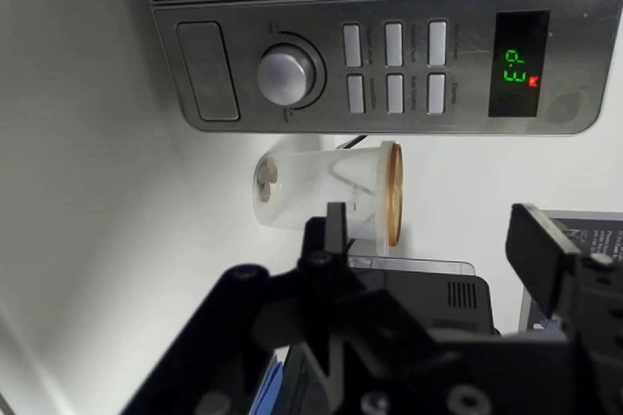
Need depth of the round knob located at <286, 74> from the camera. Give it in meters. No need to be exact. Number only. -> 0.27
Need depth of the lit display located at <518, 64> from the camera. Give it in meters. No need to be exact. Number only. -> 0.24
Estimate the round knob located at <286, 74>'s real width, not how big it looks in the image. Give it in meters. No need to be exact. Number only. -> 0.03
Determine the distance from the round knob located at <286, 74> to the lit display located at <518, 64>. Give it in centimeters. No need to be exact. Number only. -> 12
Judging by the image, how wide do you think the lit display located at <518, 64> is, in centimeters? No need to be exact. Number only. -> 2
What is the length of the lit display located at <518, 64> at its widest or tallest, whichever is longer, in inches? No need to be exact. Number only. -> 2
